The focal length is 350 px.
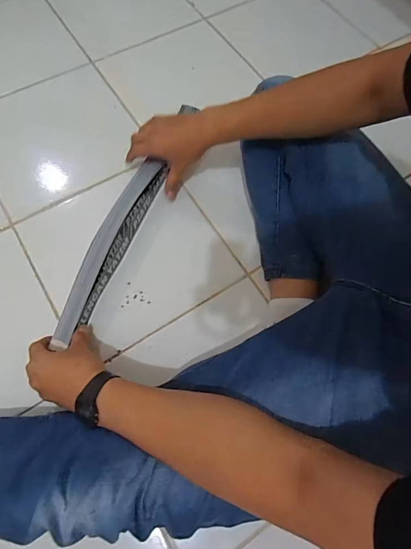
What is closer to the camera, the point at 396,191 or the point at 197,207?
the point at 396,191

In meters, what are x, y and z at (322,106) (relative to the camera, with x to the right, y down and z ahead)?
(0.154, -0.221, 0.453)

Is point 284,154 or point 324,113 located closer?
point 324,113

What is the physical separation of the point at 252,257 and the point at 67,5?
0.864 m

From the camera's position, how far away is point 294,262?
1.726 feet

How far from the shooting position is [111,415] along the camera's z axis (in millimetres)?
374

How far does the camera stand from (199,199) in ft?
2.057

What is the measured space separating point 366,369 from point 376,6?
0.927 meters

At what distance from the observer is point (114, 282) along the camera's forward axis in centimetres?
57.9

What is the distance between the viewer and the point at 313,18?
2.827 feet

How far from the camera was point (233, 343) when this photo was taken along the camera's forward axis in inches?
21.43

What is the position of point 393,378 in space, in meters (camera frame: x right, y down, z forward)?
(0.204, 0.113, 0.378)

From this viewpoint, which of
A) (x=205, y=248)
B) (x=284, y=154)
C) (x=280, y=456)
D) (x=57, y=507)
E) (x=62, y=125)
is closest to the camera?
(x=280, y=456)

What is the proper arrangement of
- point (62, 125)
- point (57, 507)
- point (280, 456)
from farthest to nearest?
point (62, 125)
point (57, 507)
point (280, 456)

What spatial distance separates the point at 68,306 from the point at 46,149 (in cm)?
38.8

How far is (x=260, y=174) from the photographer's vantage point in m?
0.572

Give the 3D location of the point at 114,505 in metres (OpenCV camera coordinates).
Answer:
(-0.089, 0.226, 0.346)

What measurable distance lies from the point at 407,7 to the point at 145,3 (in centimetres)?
66.7

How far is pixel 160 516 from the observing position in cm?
35.8

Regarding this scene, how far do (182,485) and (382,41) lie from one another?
103.6 centimetres

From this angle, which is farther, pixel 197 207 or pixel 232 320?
pixel 197 207

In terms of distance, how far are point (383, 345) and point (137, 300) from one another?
36.1 centimetres

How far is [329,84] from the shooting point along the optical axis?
435 millimetres
